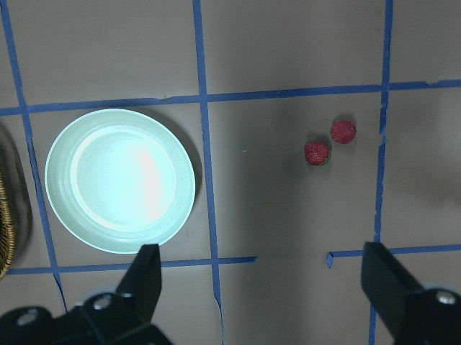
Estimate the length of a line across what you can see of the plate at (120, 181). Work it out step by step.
True size ≈ 19.8 cm
Edges: (50, 202), (189, 158)
Size in the image = √((189 − 50)² + (202 − 158)²) = 146 px
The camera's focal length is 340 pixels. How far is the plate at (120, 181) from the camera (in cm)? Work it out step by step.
Distance from the camera = focal length × true size / size in the image = 340 × 19.8 / 146 = 46.1 cm
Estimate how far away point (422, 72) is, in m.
0.44
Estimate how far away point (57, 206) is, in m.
0.46
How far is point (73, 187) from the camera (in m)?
0.46
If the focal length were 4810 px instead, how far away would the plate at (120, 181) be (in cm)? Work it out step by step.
Distance from the camera = focal length × true size / size in the image = 4810 × 19.8 / 146 = 652.3 cm
